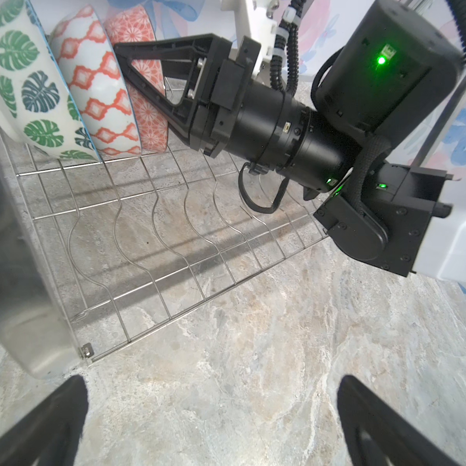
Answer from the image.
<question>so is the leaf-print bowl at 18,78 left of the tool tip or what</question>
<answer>yes</answer>
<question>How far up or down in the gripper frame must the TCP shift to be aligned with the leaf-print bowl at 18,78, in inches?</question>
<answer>up 3.9 inches</answer>
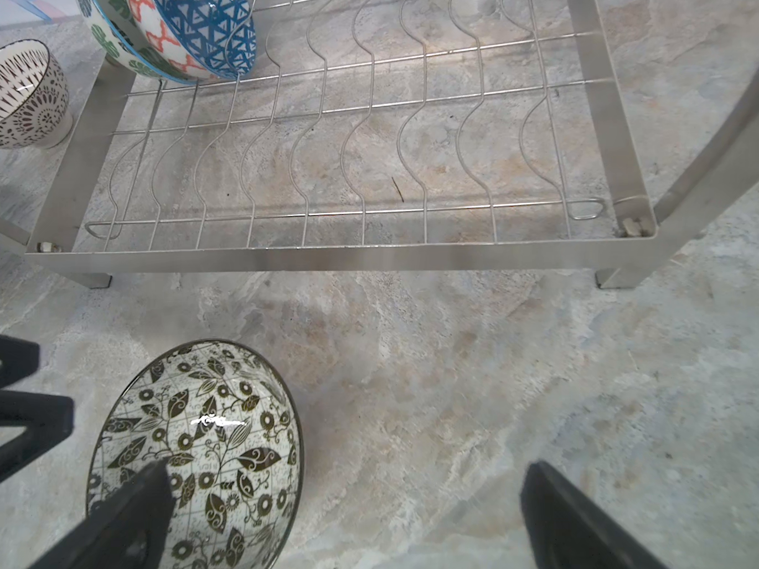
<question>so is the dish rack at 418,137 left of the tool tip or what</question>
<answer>no</answer>
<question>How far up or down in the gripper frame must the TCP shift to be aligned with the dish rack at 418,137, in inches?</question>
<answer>up 1.6 inches</answer>
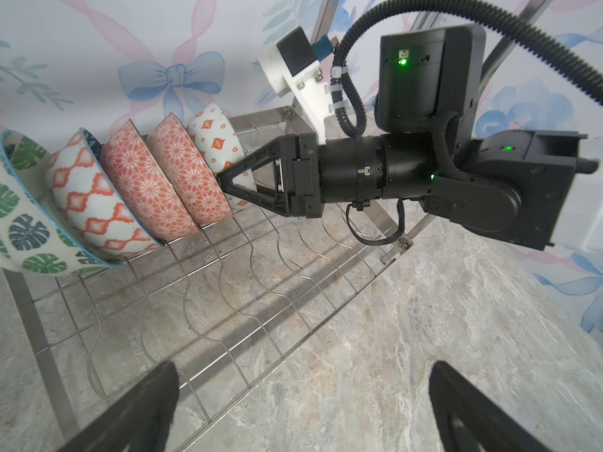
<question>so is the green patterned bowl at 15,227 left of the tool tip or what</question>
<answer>yes</answer>
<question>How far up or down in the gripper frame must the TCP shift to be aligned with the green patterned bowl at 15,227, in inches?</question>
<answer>up 0.4 inches</answer>
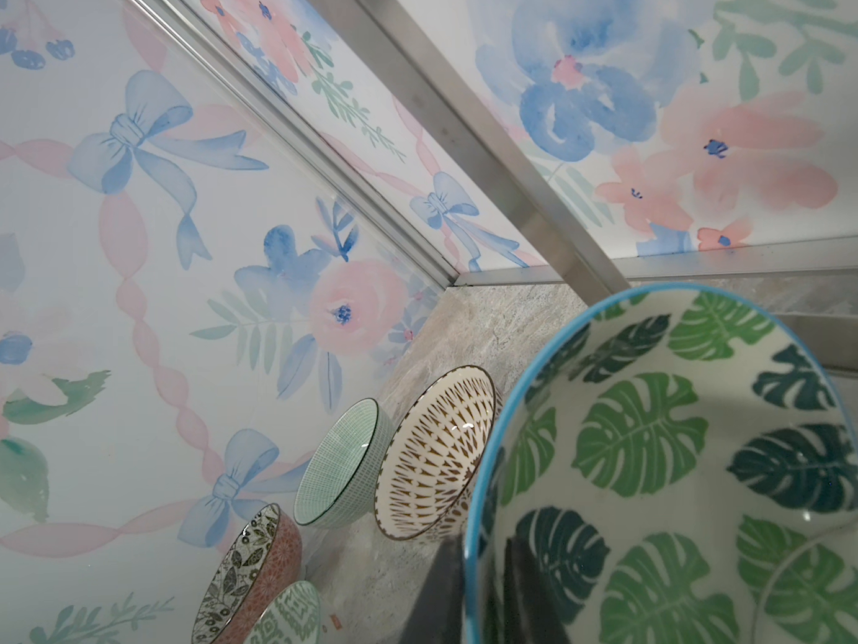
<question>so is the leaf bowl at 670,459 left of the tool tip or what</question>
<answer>no</answer>
